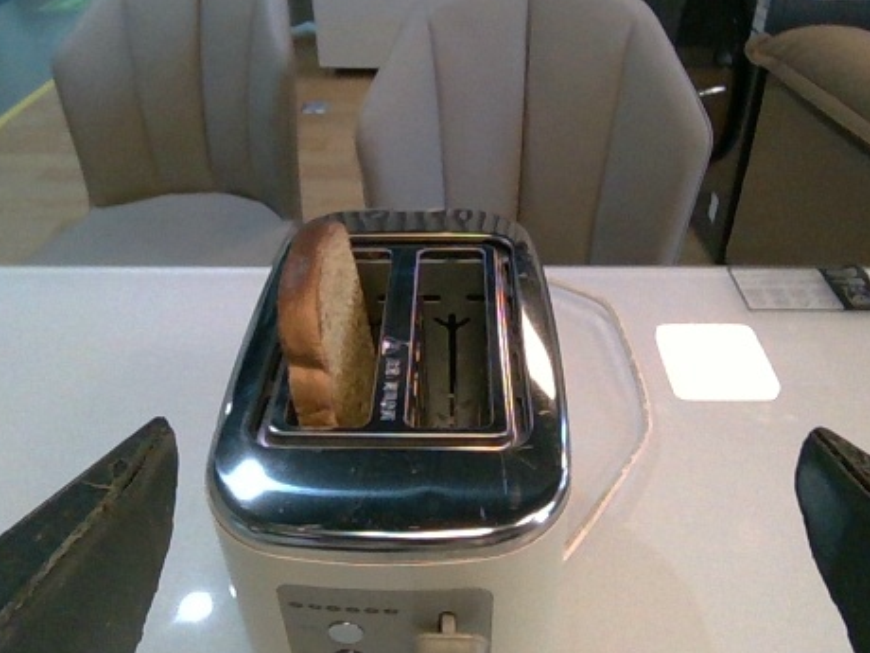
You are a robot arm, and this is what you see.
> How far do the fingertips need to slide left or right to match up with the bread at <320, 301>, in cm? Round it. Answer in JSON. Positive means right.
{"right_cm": -5}
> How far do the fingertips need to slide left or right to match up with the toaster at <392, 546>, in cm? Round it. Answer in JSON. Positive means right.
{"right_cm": -2}
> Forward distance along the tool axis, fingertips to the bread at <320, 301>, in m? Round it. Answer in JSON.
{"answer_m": 0.21}
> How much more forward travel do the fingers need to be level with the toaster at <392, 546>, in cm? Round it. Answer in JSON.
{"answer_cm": 11}
